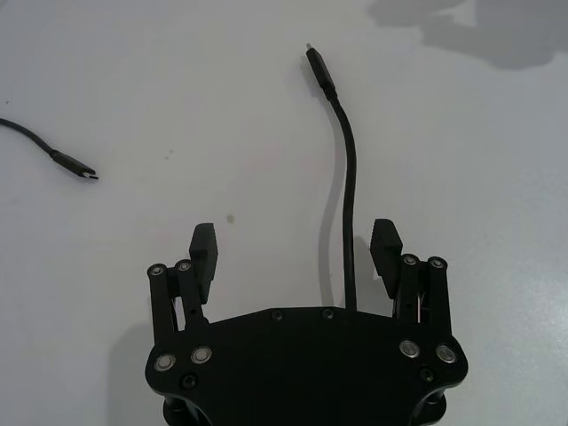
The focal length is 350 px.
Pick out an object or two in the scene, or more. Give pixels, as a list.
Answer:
- cable [351,177]

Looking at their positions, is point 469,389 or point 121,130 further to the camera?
point 121,130

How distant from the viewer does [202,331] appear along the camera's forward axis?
10.6cm

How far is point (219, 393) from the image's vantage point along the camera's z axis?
8.9 centimetres

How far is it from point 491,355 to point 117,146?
24.6 cm

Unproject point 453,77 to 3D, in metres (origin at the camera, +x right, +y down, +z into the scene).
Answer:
(0.108, -0.087, 0.221)

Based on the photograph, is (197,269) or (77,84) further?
(77,84)

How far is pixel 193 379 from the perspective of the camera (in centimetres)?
9.4

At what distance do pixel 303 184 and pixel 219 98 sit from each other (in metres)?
0.083

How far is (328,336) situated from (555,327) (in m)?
0.143

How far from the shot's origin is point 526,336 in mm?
172

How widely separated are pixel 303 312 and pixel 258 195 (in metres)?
0.107

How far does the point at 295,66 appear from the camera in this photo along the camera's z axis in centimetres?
23.4

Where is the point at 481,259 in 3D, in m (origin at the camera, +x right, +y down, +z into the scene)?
(0.106, 0.024, 0.186)

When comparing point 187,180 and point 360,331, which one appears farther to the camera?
point 187,180

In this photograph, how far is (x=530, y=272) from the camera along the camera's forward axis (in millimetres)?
183

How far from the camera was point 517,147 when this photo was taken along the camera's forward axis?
8.04 inches

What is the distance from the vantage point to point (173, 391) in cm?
9.0
